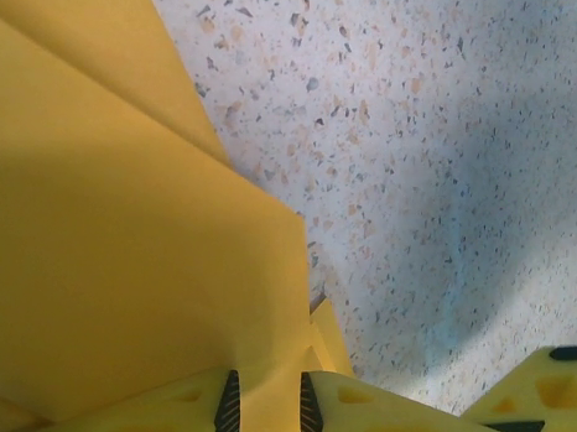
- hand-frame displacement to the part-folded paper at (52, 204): Left by 0.03 meters, up by 0.04 meters, back by 0.01 meters
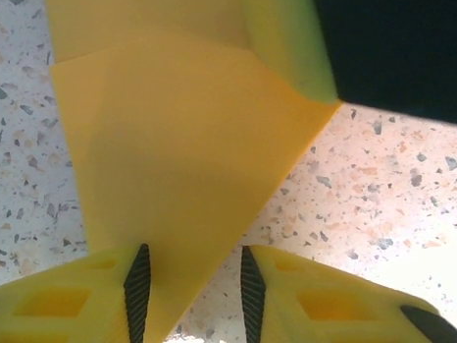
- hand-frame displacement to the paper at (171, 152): Left by 0.01 meters, up by 0.02 meters, forward by 0.02 meters
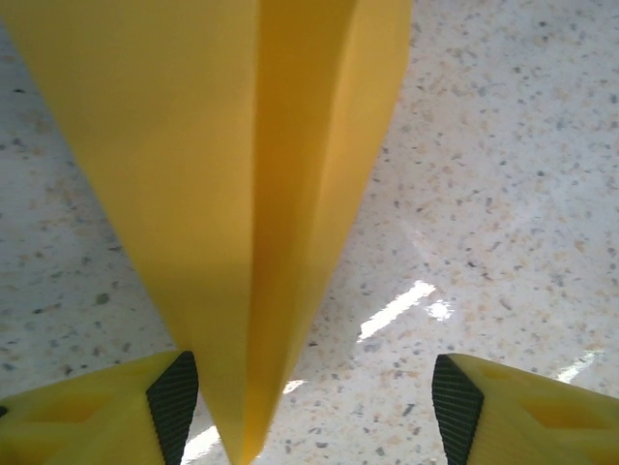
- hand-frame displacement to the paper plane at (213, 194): Left by 0.03 meters, up by 0.04 meters, forward by 0.03 meters
